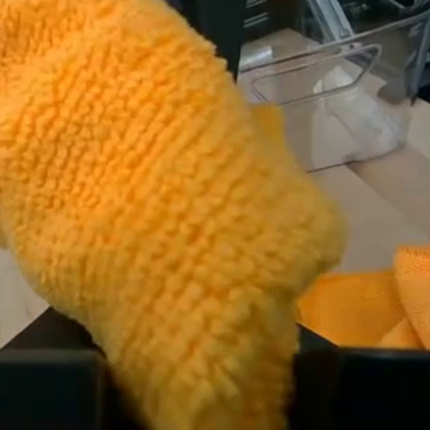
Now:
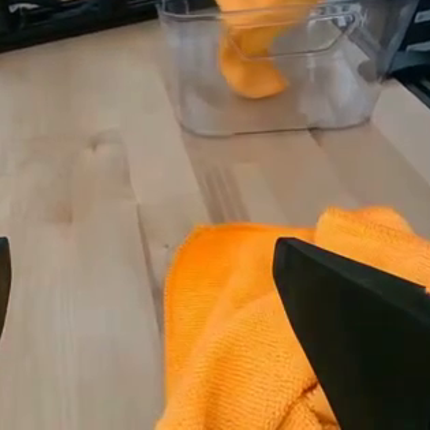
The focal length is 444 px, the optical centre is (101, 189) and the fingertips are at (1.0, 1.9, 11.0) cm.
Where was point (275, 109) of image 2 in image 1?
[305, 152]
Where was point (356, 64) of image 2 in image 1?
[375, 92]
